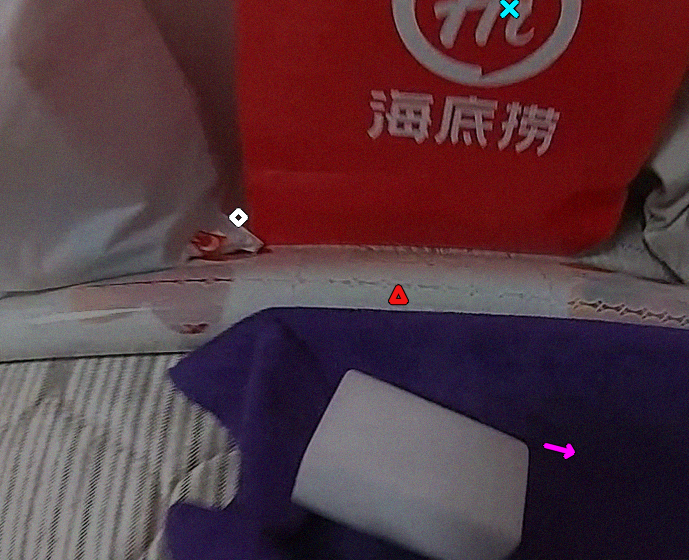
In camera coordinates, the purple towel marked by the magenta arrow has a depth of 224 millimetres.
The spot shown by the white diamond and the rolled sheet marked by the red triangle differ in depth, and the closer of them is the rolled sheet marked by the red triangle.
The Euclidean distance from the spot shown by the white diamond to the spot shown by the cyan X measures 192 millimetres.
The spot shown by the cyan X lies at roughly 219 millimetres from the camera.
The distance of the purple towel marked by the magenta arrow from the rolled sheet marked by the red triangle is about 110 millimetres.
